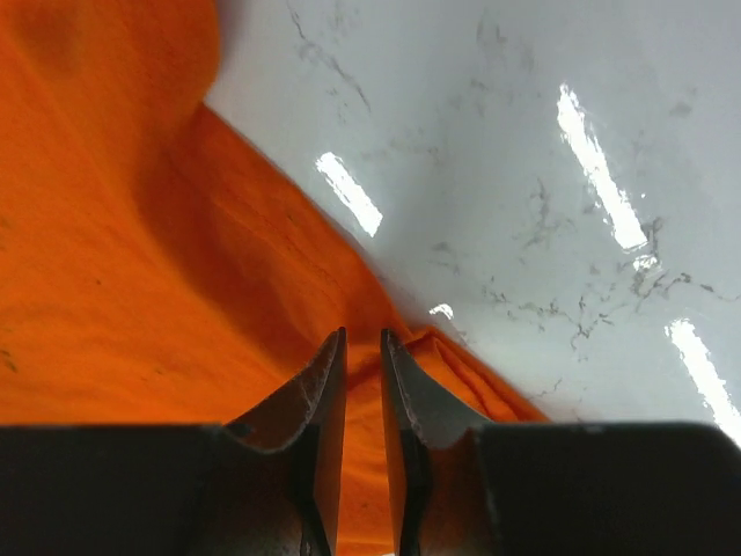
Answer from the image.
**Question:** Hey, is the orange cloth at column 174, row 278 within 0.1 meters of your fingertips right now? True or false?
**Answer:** True

